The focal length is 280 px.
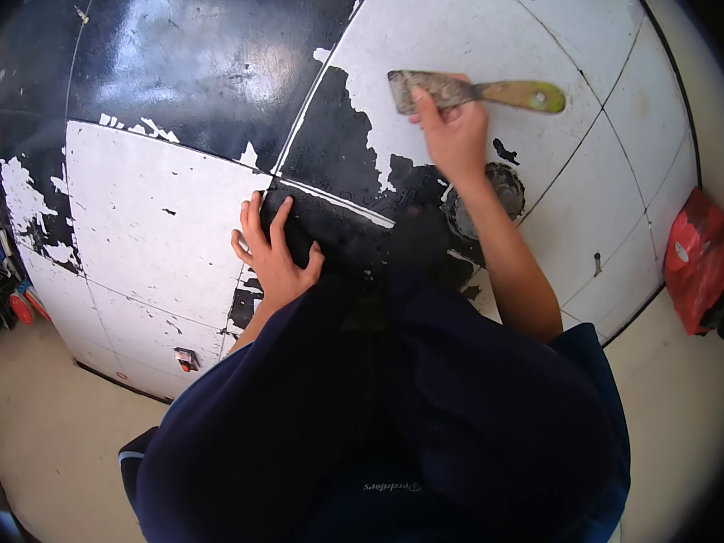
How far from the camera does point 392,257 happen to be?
0.448m

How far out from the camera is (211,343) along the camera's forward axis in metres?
0.615

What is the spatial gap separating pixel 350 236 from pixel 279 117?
209 mm

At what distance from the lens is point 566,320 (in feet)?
2.307

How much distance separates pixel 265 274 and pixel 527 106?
1.240 ft

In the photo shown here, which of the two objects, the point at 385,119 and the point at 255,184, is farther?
the point at 255,184

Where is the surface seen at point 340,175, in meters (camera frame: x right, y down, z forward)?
(-0.027, -0.129, 0.355)

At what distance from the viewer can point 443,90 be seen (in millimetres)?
237

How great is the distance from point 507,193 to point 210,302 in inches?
22.84

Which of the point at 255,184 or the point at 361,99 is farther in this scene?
the point at 255,184

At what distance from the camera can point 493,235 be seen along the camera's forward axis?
0.943ft

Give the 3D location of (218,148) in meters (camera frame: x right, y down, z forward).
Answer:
(-0.185, -0.160, 0.299)

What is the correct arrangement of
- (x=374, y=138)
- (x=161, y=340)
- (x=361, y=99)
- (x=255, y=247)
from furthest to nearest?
(x=161, y=340) > (x=255, y=247) > (x=374, y=138) > (x=361, y=99)

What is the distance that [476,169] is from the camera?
263mm

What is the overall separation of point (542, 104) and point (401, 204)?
0.825ft

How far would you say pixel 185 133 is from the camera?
0.275 meters

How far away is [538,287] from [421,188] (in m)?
0.211

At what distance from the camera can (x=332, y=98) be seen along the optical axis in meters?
0.279

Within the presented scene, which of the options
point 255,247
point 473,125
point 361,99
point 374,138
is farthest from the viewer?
point 255,247

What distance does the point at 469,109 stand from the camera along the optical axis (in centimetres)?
23.1

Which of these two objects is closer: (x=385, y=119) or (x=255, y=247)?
(x=385, y=119)

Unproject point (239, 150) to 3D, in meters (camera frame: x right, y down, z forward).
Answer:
(-0.157, -0.157, 0.307)

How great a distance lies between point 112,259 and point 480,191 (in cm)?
66.6
